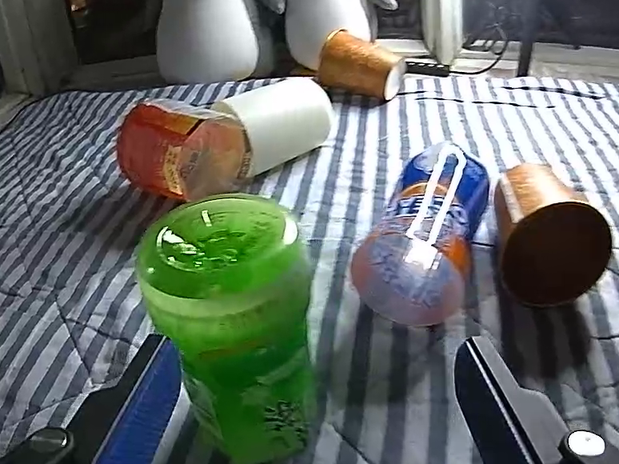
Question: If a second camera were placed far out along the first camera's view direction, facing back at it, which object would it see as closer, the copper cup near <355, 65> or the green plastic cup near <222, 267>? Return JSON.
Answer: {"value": "the copper cup"}

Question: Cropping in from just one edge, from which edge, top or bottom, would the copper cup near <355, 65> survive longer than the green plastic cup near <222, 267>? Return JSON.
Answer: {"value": "bottom"}

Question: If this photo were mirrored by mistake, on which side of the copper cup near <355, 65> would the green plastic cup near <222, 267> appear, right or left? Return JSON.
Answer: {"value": "right"}

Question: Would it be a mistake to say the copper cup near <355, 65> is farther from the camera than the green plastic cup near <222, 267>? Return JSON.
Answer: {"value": "no"}

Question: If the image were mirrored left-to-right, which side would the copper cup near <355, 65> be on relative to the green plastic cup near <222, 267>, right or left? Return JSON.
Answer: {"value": "left"}

